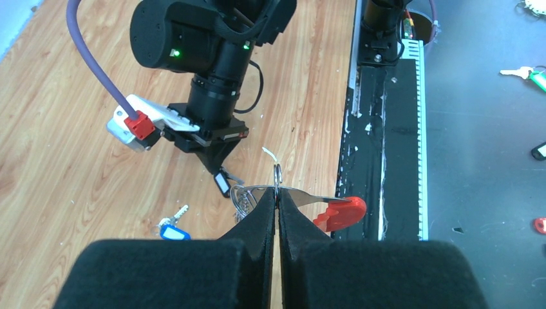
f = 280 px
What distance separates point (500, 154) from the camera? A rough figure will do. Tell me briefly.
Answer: Point (500, 154) has a depth from the camera of 0.42m.
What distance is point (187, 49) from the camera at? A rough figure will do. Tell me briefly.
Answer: The depth at point (187, 49) is 0.25m.
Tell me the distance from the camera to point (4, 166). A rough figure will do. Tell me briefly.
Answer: The camera sees point (4, 166) at a depth of 0.47m.
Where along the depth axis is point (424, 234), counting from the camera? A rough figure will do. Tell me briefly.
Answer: Point (424, 234) is at a depth of 0.39m.
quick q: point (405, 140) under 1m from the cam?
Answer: Yes
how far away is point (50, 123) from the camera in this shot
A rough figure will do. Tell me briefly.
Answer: Point (50, 123) appears at a camera distance of 0.50m.
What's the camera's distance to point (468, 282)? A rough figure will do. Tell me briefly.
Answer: Looking through the camera, point (468, 282) is about 0.03m away.
